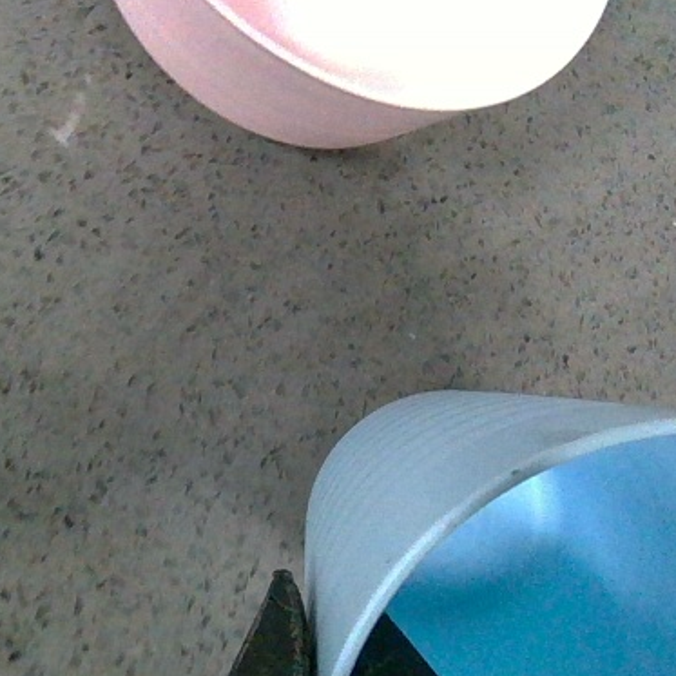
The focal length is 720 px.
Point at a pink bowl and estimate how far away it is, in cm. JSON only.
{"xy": [303, 64], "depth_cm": 12.0}
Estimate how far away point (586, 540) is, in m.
0.15
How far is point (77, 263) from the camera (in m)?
0.15
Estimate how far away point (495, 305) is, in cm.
18.5
